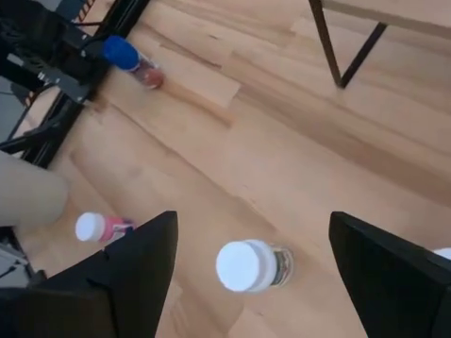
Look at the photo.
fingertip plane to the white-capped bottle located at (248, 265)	126 millimeters.
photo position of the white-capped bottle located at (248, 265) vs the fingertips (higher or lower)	Lower.
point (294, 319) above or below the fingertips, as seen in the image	Below.
